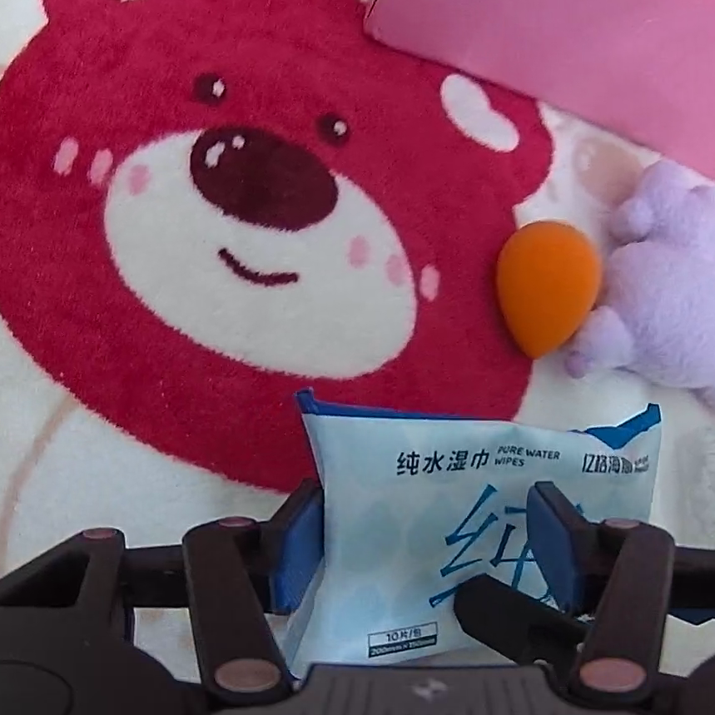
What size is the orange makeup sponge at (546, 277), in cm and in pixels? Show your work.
True size ≈ 4.5 cm
Edges: (524, 224), (571, 336)
Size in pixels = √((571 - 524)² + (336 - 224)²) = 121 px
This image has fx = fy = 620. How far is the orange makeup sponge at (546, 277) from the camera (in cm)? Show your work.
Depth = focal length × true size / size in pixels = 620 × 4.5 / 121 = 23.1 cm
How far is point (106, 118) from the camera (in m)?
0.191
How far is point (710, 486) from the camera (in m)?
0.239
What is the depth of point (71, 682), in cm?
5.3
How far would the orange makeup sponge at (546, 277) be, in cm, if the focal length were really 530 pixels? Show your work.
Depth = focal length × true size / size in pixels = 530 × 4.5 / 121 = 19.7 cm
